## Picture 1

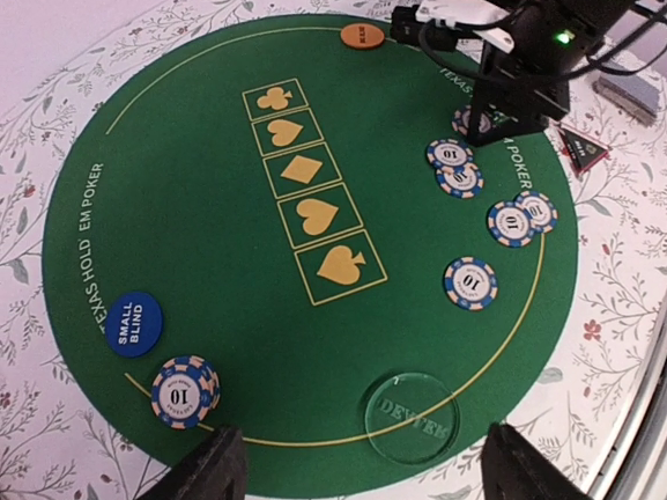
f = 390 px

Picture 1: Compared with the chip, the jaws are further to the left in the image.
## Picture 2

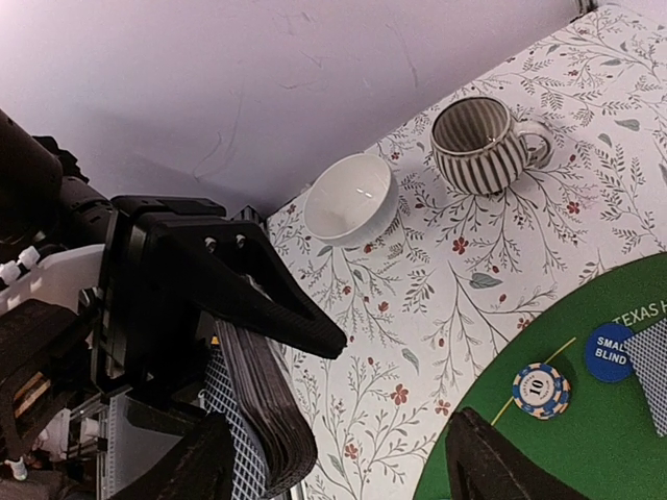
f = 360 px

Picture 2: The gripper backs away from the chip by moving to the left.
